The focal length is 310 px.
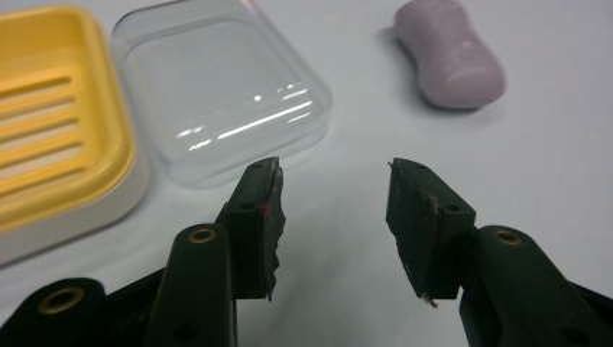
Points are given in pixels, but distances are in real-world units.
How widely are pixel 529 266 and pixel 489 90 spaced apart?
149mm

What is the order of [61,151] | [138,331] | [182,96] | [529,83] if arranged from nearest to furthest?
[138,331] → [61,151] → [182,96] → [529,83]

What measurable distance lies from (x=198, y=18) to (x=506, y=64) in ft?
0.750

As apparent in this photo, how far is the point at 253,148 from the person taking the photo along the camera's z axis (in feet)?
0.564

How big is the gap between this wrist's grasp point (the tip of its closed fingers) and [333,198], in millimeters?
45

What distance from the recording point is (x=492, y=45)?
237mm

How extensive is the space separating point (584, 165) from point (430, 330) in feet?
0.456

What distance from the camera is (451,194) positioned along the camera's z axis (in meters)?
0.080

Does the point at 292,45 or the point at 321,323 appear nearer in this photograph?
the point at 321,323

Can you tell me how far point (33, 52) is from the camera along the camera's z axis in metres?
0.176

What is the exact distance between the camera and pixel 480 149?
18.1cm

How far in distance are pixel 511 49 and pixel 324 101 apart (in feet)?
0.515

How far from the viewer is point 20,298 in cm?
12.6

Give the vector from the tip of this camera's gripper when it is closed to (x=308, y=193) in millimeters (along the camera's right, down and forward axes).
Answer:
(-9, 2, 46)

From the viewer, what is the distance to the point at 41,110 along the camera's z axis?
0.165 metres

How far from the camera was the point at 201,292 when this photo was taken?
0.056 metres

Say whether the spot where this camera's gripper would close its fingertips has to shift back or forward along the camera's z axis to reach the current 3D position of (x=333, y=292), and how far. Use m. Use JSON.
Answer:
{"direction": "forward", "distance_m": 0.021}

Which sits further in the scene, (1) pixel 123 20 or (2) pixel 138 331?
(1) pixel 123 20

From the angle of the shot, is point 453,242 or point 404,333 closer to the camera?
point 453,242

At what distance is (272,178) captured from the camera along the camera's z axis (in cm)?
9.3

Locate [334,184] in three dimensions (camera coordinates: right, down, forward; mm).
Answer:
(14, 5, 163)

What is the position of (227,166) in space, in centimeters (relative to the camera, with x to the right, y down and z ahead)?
(-4.1, -0.4, 16.5)

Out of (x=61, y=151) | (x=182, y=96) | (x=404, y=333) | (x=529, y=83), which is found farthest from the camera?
(x=529, y=83)

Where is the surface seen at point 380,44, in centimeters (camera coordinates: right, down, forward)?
(5.4, -9.5, 22.9)

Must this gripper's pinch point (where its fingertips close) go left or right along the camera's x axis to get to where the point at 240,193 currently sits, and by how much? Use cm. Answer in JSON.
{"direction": "left", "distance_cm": 2.7}

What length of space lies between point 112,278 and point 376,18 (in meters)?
0.246

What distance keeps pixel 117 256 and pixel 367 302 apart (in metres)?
0.111
